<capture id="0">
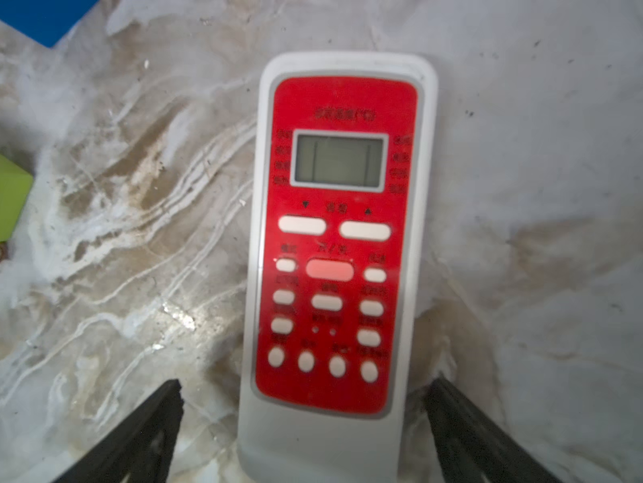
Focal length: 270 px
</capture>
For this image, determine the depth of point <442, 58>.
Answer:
~3.7 inches
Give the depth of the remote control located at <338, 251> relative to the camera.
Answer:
~3.3 inches
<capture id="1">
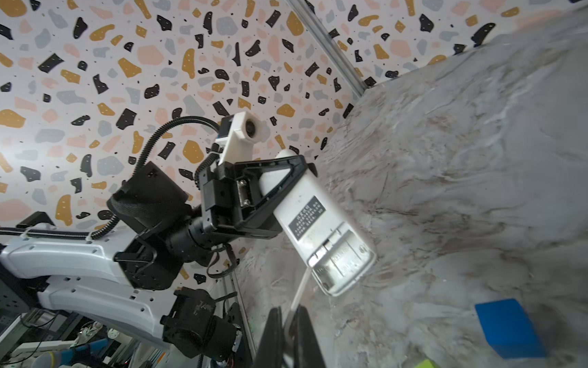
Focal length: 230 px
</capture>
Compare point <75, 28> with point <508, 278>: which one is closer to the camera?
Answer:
point <508, 278>
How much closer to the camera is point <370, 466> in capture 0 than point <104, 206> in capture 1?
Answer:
21.4 inches
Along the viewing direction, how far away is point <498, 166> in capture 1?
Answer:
~11.8 inches
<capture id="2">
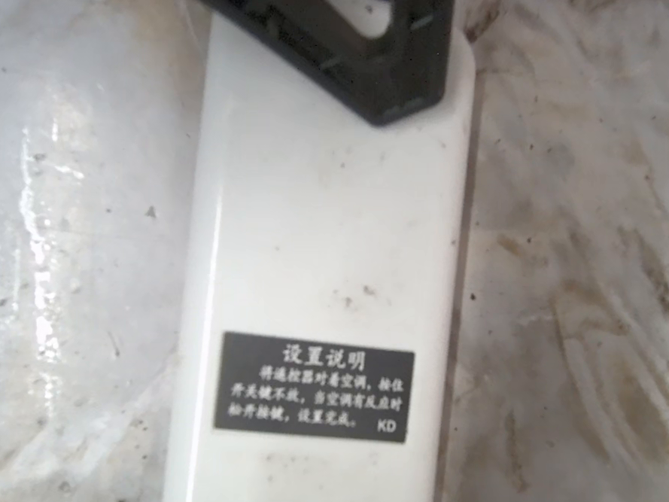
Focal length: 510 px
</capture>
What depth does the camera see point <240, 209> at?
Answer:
~3.8 inches
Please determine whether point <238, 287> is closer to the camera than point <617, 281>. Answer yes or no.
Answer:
yes
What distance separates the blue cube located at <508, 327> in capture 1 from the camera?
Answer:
~7.2 inches
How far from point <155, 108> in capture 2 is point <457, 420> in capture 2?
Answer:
~3.7 inches
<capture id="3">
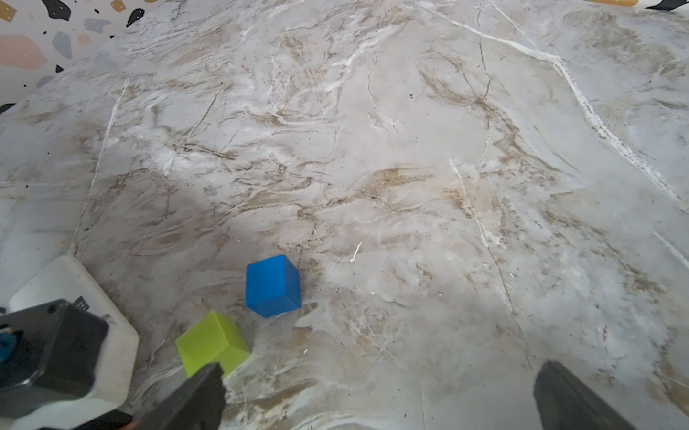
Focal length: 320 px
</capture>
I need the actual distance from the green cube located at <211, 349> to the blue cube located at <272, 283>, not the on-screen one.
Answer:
~2.0 inches
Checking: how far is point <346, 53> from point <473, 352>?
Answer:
~14.2 inches
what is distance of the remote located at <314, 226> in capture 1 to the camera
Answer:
~7.8 inches
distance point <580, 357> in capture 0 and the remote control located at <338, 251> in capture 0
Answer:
~3.5 inches
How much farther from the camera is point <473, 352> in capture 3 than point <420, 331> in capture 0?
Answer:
4.3 inches
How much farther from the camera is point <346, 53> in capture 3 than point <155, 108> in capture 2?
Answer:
11.7 inches
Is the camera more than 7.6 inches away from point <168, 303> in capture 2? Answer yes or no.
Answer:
no
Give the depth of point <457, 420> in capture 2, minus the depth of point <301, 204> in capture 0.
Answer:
1.2 inches
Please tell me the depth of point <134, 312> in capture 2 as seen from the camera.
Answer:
~4.4 inches
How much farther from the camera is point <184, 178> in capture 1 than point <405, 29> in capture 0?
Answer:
23.6 inches
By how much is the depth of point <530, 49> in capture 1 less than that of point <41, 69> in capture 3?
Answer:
9.1 inches
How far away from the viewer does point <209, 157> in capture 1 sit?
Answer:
~11.4 inches
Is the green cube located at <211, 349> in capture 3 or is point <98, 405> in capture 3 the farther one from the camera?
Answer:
the green cube located at <211, 349> in capture 3
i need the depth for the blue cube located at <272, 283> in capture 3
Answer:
~9.4 inches
